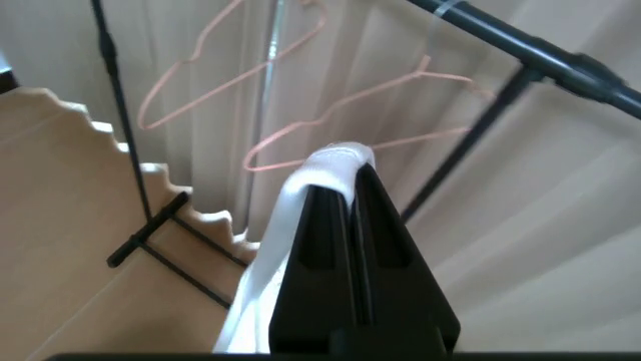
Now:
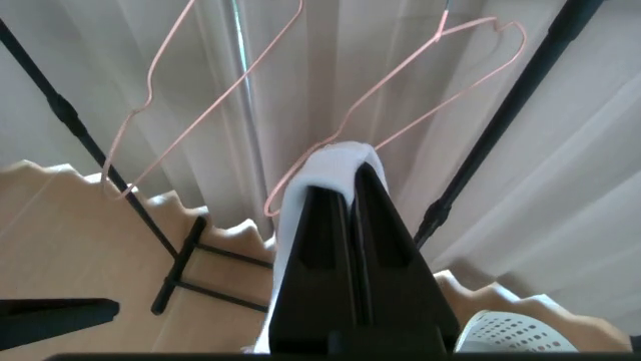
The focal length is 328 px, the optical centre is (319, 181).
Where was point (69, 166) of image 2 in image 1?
[83, 108]
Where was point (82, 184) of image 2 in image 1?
[88, 128]
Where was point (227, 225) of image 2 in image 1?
[205, 209]
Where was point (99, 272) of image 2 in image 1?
[72, 210]
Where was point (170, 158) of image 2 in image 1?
[175, 124]
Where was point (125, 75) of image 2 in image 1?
[167, 38]
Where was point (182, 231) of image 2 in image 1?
[162, 200]
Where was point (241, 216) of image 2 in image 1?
[221, 203]
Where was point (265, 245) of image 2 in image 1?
[234, 239]
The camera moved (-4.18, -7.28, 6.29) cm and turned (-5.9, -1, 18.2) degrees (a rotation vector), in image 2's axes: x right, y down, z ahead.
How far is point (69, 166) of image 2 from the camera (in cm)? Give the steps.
Same point in image 1: (83, 108)
Lens distortion: small
Without the rotation = (83, 108) rotated by (5.9, 1, -18.2) degrees = (71, 151)
Shift in y = 151 - 166 = -15 px
Pixels from centre = 151 - 181 = -30 px
Depth = (focal length × move down - pixels from centre × move ahead) / shift = (328 × (-7.28) - (-30) × 6.29) / (-15) = (-2387.84 - (-188.7)) / (-15) = -2199.14 / (-15) = 146.6 cm
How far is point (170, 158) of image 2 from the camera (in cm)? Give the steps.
Same point in image 1: (175, 124)
Lens distortion: small
Without the rotation = (175, 124) rotated by (5.9, 1, -18.2) degrees = (163, 138)
Shift in y = 138 - 158 = -20 px
Pixels from centre = 138 - 181 = -43 px
Depth = (focal length × move down - pixels from centre × move ahead) / shift = (328 × (-7.28) - (-43) × 6.29) / (-20) = (-2387.84 - (-270.47)) / (-20) = -2117.37 / (-20) = 105.9 cm
